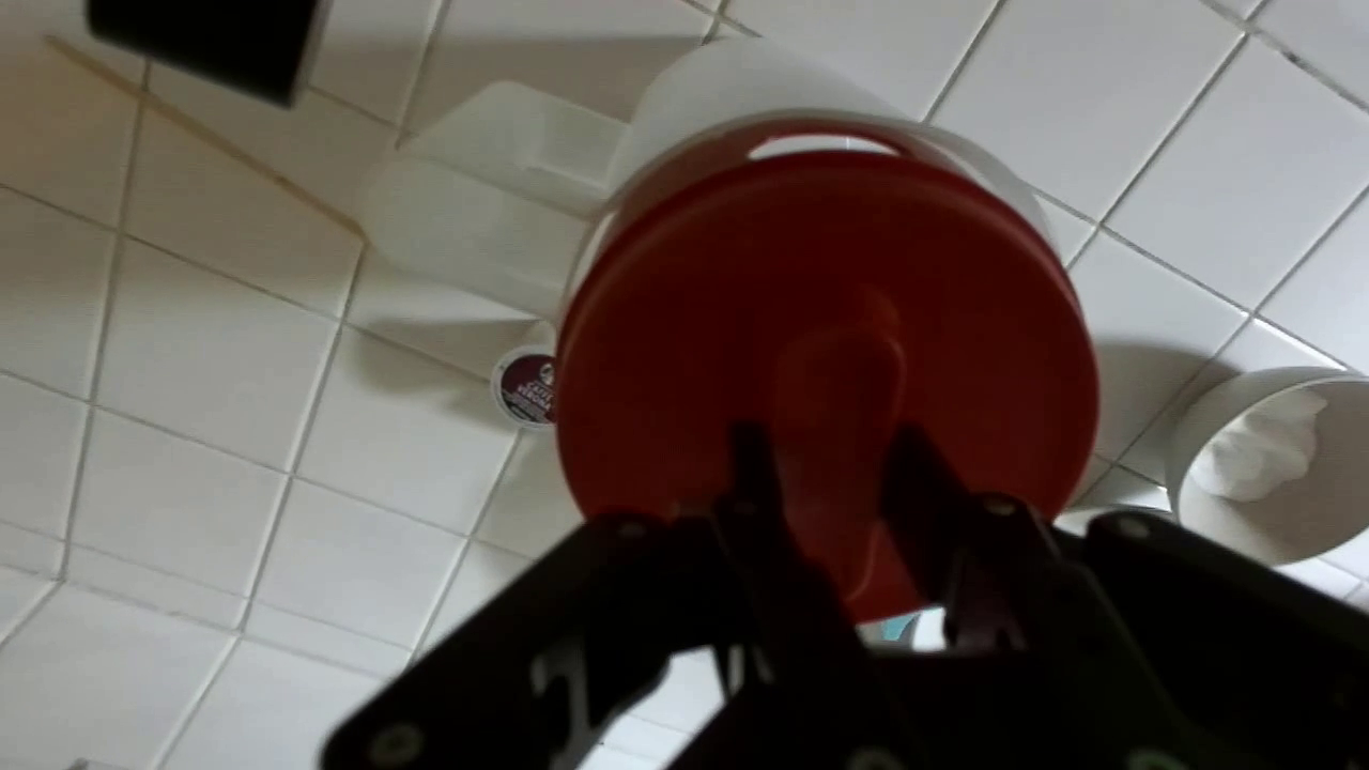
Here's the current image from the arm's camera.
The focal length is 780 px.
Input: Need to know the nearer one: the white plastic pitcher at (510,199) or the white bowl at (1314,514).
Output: Looking at the white plastic pitcher at (510,199) and the white bowl at (1314,514), the camera sits closer to the white plastic pitcher.
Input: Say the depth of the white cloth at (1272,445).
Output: Looking through the camera, the white cloth at (1272,445) is about 45 cm away.
